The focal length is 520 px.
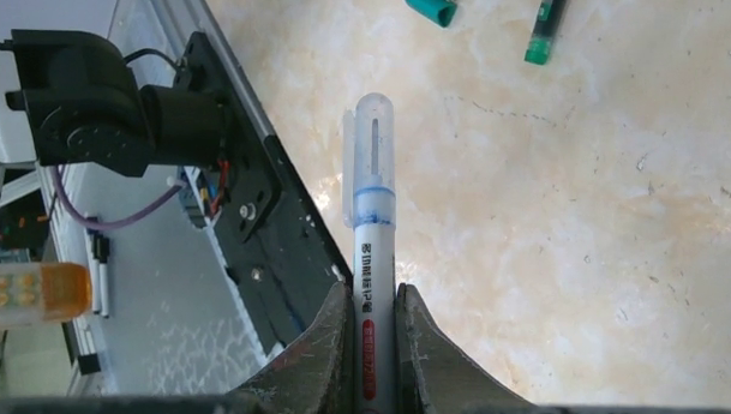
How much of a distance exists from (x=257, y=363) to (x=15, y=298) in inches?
17.13

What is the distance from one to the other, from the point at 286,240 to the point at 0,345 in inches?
191.90

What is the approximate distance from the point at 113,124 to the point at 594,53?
0.298 meters

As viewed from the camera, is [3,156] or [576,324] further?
[3,156]

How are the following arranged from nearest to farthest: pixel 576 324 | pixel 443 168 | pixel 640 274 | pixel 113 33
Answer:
pixel 640 274, pixel 576 324, pixel 443 168, pixel 113 33

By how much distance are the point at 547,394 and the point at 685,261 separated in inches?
3.51

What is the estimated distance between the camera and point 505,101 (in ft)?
0.827

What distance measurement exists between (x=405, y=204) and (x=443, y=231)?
3.2cm

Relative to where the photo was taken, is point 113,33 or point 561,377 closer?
point 561,377

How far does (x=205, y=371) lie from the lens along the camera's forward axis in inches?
19.19

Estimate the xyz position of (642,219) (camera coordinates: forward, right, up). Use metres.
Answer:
(0.204, 0.113, -0.005)

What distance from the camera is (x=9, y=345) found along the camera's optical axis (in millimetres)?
4121

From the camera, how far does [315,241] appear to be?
0.367 meters

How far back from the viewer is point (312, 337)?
0.333ft

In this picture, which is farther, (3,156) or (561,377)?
(3,156)

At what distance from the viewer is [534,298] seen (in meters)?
0.242

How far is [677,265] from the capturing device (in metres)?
0.195

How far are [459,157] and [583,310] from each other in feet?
0.328

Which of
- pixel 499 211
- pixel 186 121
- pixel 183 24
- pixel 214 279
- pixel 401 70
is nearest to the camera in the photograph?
pixel 499 211

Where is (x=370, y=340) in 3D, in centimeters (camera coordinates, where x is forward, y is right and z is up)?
(10.0, 0.1, -2.6)

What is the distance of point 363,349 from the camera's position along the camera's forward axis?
94 mm

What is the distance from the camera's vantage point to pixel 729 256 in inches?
7.15

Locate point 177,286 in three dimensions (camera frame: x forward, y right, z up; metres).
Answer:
(0.533, -0.190, -0.080)
